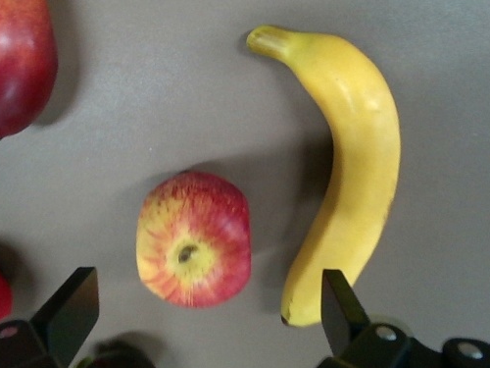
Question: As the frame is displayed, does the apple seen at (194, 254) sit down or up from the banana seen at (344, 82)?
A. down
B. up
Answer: A

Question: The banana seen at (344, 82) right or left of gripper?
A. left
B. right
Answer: B

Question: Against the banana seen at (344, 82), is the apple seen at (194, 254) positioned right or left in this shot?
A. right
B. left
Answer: B

